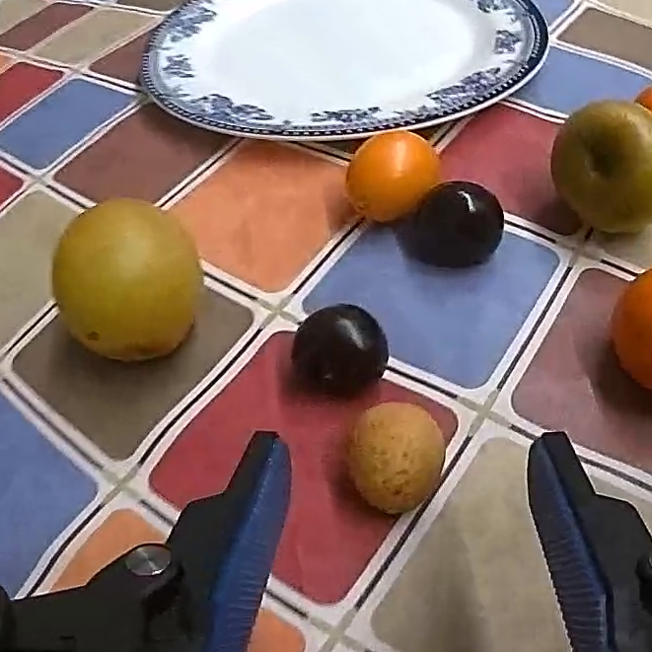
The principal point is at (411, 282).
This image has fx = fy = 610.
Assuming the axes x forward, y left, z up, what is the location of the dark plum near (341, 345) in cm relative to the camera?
(16.8, 1.9, -1.5)

